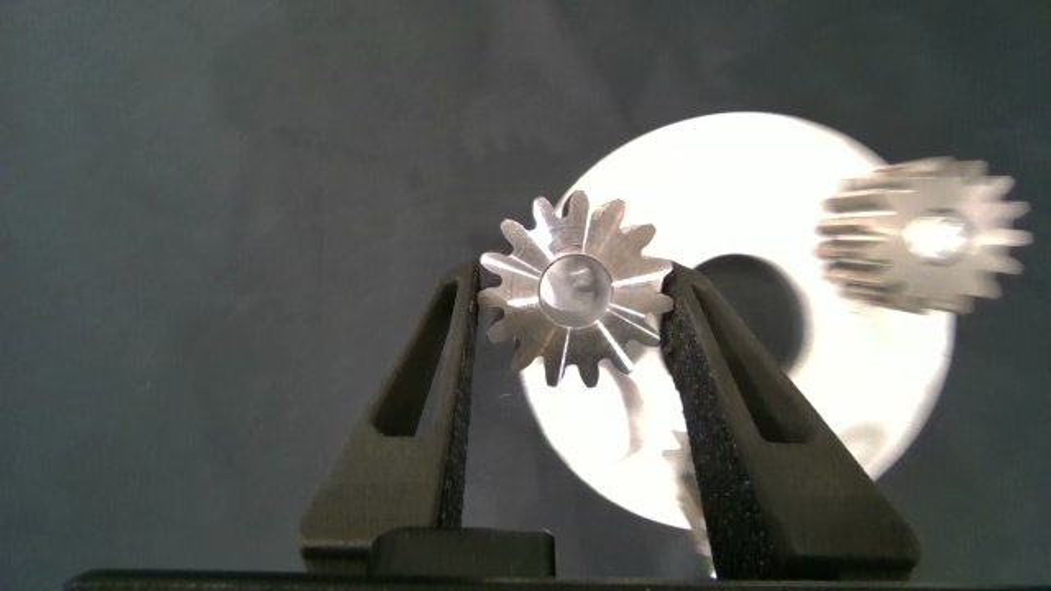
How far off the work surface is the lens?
It's 7.0 in up.
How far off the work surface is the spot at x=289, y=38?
It's 0.0 in up.
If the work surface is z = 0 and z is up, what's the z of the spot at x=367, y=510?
It's 4.5 in up.
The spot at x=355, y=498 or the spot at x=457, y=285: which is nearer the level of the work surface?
It's the spot at x=457, y=285.
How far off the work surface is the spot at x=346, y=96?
Its height is 0.0 in.
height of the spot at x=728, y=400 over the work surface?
It's 3.8 in up.
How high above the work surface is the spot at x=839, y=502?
Its height is 4.4 in.
